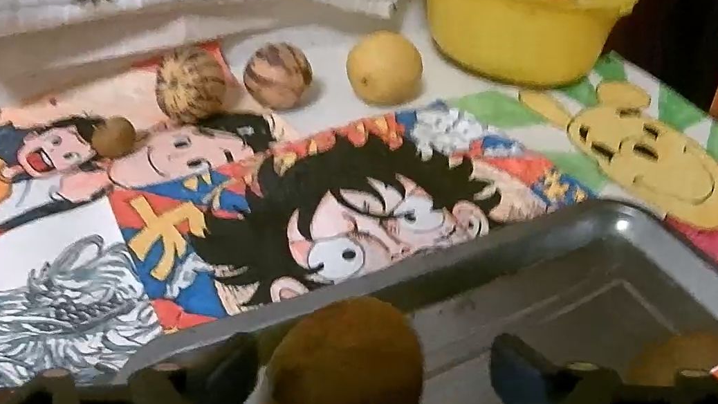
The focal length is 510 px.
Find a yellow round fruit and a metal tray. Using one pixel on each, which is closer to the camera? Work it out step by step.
Yellow round fruit: pixel (382, 63), depth ≈ 36.6 cm
Metal tray: pixel (594, 279), depth ≈ 25.3 cm
Depths: 25.3 < 36.6
Answer: metal tray
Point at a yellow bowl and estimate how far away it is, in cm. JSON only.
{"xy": [498, 32], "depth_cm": 39.6}
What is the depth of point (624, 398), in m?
0.087
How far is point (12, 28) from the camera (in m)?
0.254
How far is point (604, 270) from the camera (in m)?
0.258
